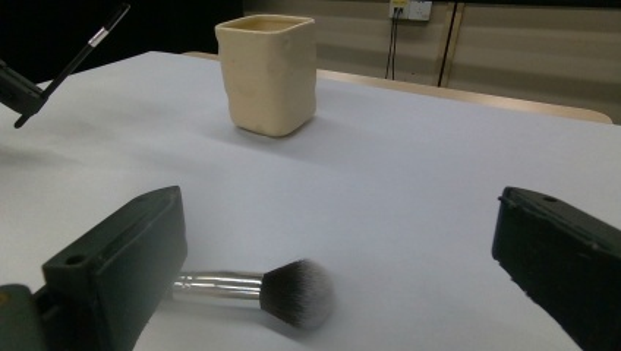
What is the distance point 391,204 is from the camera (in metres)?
0.251

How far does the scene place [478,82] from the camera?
1.377m

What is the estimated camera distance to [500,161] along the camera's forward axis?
29.6 cm

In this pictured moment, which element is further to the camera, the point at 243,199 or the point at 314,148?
the point at 314,148

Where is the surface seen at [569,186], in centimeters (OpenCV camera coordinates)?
(21.7, 1.0, 26.4)

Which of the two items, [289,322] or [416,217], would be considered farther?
[416,217]

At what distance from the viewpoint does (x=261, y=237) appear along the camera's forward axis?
225 mm

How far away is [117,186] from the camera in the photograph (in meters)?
0.280

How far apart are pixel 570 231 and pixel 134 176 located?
313 mm

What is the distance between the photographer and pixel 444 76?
1.434m

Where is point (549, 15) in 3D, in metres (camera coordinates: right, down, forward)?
(0.881, -0.586, 1.159)

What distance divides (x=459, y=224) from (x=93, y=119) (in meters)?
0.432

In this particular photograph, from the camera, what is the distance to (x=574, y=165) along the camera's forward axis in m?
0.287

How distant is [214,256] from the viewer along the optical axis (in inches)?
8.36

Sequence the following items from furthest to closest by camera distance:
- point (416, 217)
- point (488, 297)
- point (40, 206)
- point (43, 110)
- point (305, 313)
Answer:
point (43, 110), point (40, 206), point (416, 217), point (488, 297), point (305, 313)

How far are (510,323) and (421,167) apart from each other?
0.496 ft

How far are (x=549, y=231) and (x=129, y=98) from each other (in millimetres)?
508

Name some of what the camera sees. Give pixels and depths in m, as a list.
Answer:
- beige cup (270, 72): 0.295 m
